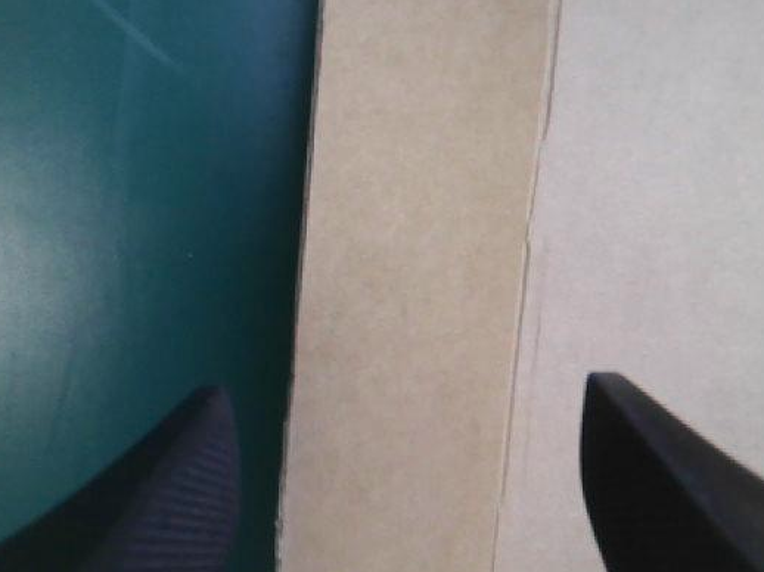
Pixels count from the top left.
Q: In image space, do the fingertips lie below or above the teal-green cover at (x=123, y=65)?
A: The fingertips appear below the teal-green cover at (x=123, y=65) in the photo.
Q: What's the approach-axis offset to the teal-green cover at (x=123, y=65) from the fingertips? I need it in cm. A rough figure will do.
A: Estimated 13 cm.
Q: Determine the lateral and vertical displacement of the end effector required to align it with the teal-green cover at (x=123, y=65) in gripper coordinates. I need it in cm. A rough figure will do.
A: Go 9 cm left and 4 cm up.
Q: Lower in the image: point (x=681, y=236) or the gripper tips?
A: The gripper tips are lower in the image.
